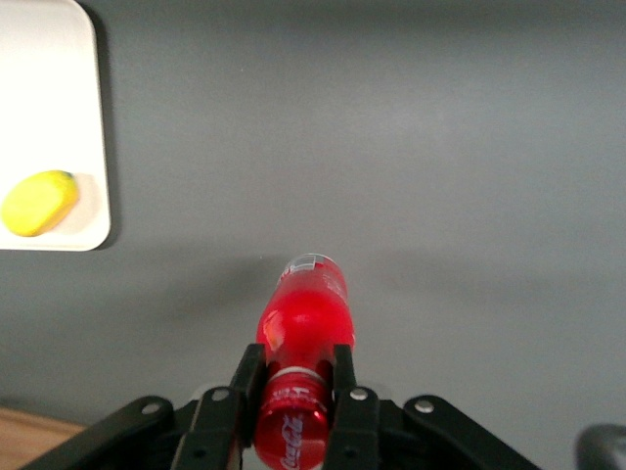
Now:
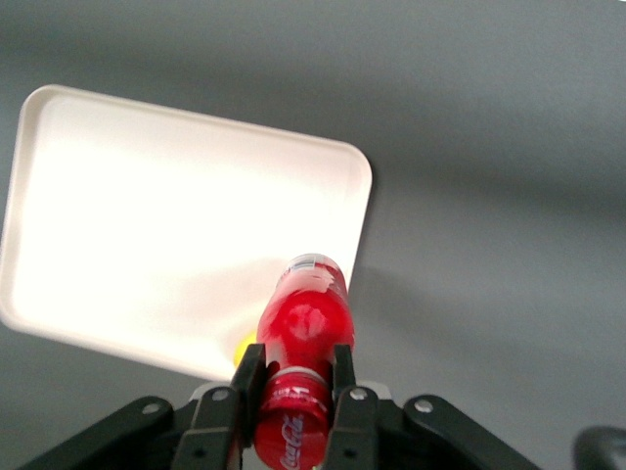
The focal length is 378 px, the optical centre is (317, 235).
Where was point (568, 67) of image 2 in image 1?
out of view
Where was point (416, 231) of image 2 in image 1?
[149, 69]
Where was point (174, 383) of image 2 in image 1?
out of view
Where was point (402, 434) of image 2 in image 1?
on the gripper
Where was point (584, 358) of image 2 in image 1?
[323, 161]
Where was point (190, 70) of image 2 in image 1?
out of view
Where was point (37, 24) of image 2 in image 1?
out of view
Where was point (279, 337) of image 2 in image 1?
moved
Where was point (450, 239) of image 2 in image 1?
[182, 72]
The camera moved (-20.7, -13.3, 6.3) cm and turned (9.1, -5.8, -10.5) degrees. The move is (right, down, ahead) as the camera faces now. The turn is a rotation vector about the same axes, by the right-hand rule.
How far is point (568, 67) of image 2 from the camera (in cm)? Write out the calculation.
Match in image 1: out of view, so can't triangulate
Depth ~ 35.8 cm
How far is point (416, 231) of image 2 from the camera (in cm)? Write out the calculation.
Match in image 1: (149, 69)
Lens distortion: small
Without the rotation = (149, 69) rotated by (-9.1, 5.8, 10.5) degrees = (225, 119)
Disparity in x = 225 - 416 = -191 px
Pixels from centre = 225 - 317 = -92 px
Depth = (focal length * move right - pixels from centre * move ahead) / disparity = (378 * (-20.7) - (-92) * 6.3) / (-191) = (-7824.6 - (-579.6)) / (-191) = -7245 / (-191) = 37.9 cm
